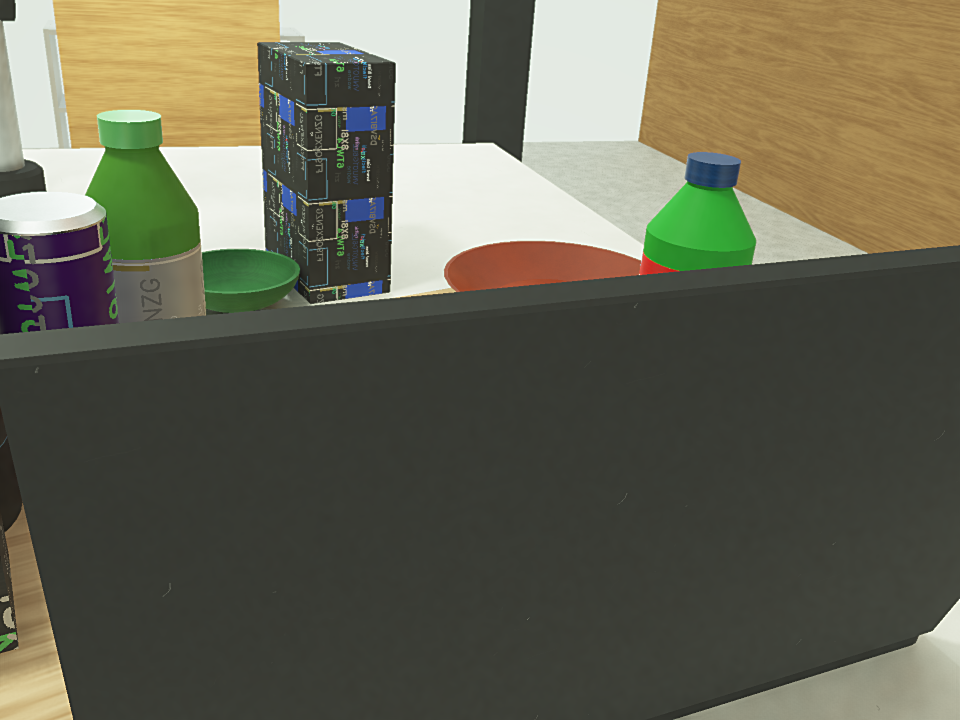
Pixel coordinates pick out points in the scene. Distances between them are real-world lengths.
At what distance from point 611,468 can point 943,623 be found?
266mm

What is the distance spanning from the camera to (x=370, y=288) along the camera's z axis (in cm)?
68.6

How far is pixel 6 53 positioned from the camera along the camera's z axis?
2.540 feet

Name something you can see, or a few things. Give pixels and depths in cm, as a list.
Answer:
- box (328, 165): 62.9 cm

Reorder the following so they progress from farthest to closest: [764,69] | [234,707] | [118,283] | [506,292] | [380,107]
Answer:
[764,69], [380,107], [118,283], [234,707], [506,292]

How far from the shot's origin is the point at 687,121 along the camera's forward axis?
16.494 feet

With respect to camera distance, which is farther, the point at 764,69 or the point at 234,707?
the point at 764,69

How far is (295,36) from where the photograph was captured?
2217 millimetres

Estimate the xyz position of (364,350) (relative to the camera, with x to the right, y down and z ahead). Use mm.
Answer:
(-20, -2, 160)

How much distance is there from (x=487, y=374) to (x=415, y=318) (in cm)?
2.2

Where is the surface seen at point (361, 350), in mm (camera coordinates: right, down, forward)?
(-21, -2, 160)

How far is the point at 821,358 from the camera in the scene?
215mm

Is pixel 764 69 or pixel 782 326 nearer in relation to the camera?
pixel 782 326

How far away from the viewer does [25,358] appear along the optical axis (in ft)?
0.452

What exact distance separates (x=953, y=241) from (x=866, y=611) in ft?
11.569

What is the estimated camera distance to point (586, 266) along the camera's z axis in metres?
0.742

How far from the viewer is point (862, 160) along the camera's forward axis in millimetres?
3818

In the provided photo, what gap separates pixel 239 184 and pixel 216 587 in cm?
80.4
